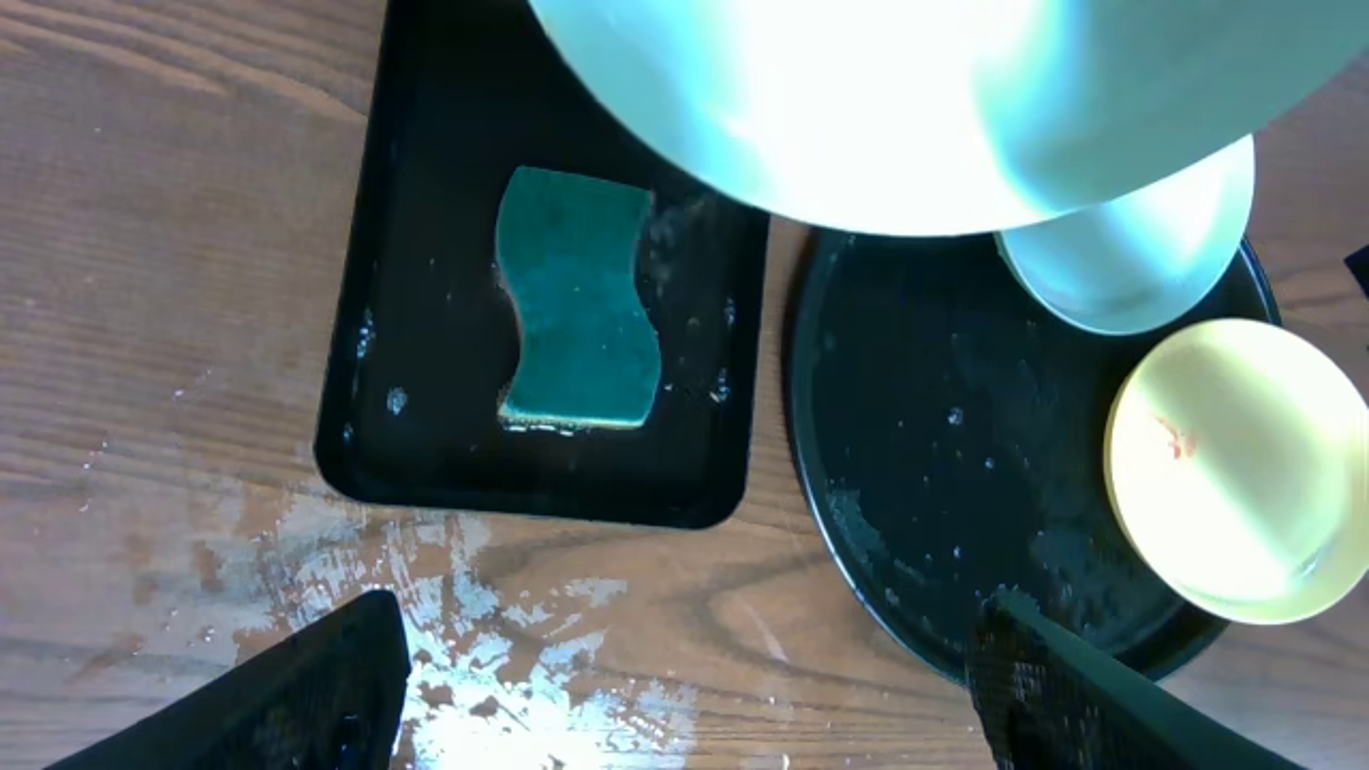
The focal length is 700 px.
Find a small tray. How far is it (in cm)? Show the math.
Location: (486, 110)
Edge pixels: (352, 243), (761, 281)
Size in the image = √((761 - 352)² + (281 - 243)²) = 411 px
True size ≈ 19.5 cm
Distance = focal length · true size / size in the image = 700 · 19.5 / 411 = 33.2 cm
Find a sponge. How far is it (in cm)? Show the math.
Location: (572, 217)
Edge pixels: (574, 177), (580, 427)
Size in the image = √((580 - 574)² + (427 - 177)²) = 250 px
True size ≈ 11.9 cm
Distance = focal length · true size / size in the image = 700 · 11.9 / 250 = 33.3 cm
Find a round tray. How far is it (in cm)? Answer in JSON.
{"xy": [952, 388], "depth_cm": 40.2}
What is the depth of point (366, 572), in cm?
31.5
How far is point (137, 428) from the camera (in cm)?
29.5
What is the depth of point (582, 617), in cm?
34.0
